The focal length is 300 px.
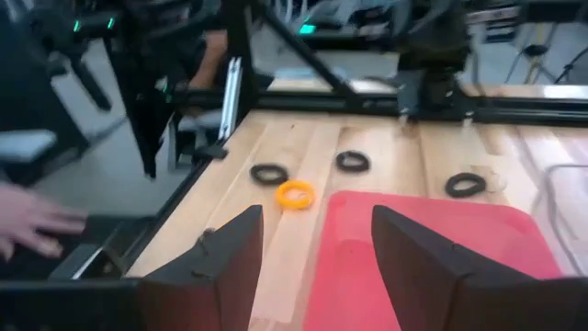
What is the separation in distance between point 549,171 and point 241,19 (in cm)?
52.9

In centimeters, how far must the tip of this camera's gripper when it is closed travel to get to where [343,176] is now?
33.4

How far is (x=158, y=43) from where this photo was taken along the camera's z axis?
638mm

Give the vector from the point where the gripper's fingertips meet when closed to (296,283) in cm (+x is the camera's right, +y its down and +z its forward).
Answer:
(-0.5, 10.2, 19.8)

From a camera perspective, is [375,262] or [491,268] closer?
[491,268]

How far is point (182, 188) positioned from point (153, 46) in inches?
14.35

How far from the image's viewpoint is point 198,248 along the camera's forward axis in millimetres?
71

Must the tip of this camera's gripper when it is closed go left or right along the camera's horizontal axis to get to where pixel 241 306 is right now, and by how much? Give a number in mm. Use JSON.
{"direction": "left", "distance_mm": 23}

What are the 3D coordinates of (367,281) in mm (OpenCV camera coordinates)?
(78, 117, 302)

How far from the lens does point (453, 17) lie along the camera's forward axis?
32.2 cm

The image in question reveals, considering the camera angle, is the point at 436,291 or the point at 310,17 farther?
the point at 310,17

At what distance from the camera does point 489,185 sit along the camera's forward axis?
15.58 inches

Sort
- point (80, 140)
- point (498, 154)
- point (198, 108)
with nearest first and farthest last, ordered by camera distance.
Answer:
point (498, 154), point (198, 108), point (80, 140)

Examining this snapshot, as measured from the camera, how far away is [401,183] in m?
0.414

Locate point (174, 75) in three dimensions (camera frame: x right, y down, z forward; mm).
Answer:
(-275, -215, 696)

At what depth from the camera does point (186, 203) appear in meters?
0.418

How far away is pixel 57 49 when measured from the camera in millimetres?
491

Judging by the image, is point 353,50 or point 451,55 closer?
point 451,55

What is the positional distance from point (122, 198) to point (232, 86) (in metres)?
1.437

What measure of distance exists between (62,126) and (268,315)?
234.9cm

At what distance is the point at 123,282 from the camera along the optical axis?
0.113 ft

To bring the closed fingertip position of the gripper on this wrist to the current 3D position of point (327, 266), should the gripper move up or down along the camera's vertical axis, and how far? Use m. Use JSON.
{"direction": "down", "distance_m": 0.085}

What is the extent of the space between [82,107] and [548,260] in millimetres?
3346

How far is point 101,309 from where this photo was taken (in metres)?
0.035

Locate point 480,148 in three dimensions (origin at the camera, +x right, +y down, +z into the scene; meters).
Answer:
(0.296, -0.029, 0.461)

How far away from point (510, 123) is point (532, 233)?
0.332m

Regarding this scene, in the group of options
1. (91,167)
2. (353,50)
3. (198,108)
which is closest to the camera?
(198,108)
